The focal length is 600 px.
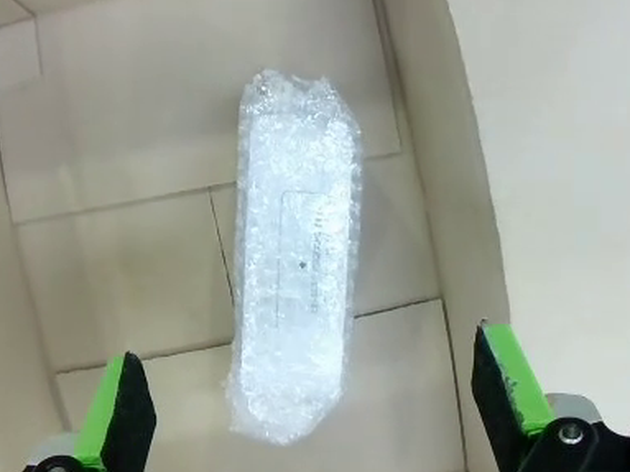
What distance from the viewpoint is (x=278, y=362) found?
27.0 centimetres

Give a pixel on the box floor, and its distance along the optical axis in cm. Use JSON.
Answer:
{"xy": [119, 278], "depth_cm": 34.0}

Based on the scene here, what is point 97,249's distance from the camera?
337 mm

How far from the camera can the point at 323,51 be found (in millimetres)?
333

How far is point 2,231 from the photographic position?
314 mm

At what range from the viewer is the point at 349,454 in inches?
14.35

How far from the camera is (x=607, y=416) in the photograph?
0.261 meters

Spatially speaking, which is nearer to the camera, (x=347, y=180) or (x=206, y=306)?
(x=347, y=180)

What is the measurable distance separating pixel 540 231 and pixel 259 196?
0.412 ft

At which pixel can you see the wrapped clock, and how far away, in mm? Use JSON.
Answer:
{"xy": [298, 255], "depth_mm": 267}

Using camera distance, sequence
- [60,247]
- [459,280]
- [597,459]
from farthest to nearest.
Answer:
[60,247], [459,280], [597,459]

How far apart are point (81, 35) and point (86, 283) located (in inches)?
5.91

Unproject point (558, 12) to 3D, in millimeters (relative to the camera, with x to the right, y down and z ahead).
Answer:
(110, -97, 237)

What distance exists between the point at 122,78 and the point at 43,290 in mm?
138

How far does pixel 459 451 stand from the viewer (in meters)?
0.369

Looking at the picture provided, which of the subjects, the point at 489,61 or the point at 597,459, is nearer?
the point at 597,459

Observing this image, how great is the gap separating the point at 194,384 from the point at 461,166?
0.203 m

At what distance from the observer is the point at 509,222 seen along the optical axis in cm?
24.8

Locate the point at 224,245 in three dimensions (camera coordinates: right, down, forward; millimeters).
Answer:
(-52, 6, 343)
